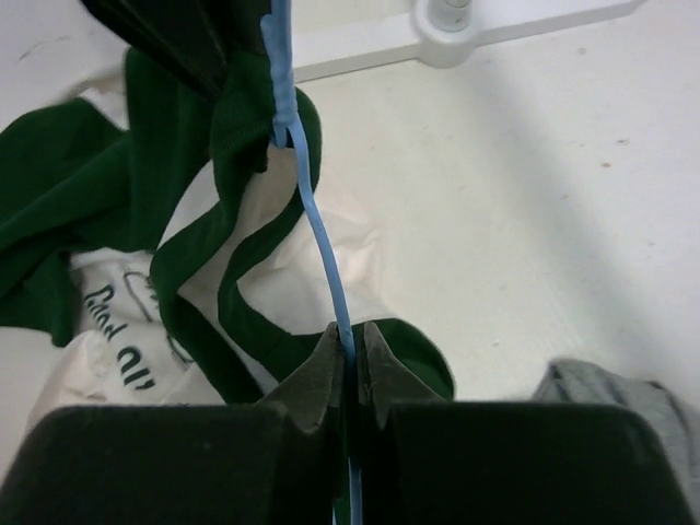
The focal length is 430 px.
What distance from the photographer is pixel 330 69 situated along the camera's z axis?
341 mm

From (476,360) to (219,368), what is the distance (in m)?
0.171

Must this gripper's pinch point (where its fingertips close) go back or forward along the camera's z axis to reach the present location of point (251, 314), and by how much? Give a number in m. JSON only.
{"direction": "forward", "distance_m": 0.072}

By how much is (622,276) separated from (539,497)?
339 mm

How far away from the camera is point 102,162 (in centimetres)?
24.5

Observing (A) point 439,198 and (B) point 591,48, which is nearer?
(A) point 439,198

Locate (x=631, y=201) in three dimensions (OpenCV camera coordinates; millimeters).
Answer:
(214, -49, 330)

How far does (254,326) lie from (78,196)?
133mm

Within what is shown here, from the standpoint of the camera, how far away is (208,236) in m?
0.168

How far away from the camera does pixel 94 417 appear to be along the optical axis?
0.111 feet

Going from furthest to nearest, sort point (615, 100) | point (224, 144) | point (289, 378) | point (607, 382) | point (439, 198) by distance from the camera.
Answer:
point (615, 100), point (439, 198), point (607, 382), point (224, 144), point (289, 378)

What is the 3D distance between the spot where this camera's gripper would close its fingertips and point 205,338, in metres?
0.099

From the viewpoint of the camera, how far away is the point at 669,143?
1.132 ft

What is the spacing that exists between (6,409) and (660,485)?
35.6cm

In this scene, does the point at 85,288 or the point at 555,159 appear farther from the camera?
the point at 555,159

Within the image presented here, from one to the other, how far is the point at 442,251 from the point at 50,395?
278mm

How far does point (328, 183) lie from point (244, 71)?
0.623ft

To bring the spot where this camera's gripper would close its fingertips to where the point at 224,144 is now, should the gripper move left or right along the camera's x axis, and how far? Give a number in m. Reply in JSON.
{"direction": "left", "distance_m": 0.040}

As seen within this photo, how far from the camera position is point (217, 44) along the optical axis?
0.417 ft

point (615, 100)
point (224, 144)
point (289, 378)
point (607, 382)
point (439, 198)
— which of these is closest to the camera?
point (289, 378)

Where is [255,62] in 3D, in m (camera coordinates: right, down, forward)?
(-0.031, -0.063, 0.133)

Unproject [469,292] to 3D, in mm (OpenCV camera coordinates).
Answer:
(82, 19, 307)

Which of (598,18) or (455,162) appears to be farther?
(598,18)

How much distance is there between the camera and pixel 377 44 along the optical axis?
1.101 feet

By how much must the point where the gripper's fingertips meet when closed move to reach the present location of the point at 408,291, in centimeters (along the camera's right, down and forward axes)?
(4.0, -0.5, 15.7)

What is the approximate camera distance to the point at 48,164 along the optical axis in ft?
0.840

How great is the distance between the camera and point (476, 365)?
11.57 inches
